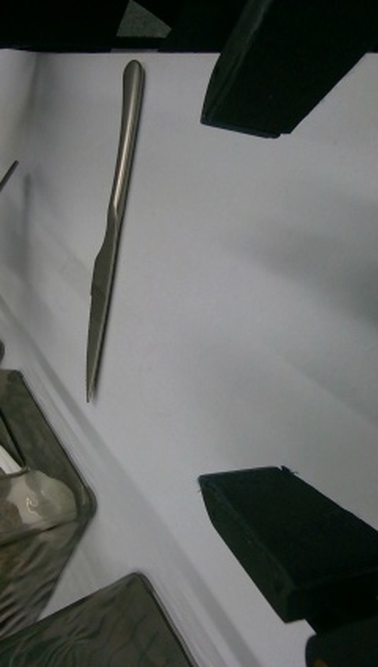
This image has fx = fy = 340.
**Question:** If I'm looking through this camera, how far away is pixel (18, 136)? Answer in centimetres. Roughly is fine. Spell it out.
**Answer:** thirty-six centimetres

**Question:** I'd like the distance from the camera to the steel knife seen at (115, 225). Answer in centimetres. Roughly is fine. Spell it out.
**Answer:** twenty-three centimetres

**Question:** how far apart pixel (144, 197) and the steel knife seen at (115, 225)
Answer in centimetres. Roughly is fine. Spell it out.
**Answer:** three centimetres

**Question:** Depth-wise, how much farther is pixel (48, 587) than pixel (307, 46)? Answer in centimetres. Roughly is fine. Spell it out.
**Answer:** sixteen centimetres

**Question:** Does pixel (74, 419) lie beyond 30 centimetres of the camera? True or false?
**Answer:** false

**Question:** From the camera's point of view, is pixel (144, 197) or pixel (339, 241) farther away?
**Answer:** pixel (144, 197)

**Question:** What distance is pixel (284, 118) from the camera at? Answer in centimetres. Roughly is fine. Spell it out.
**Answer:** eight centimetres

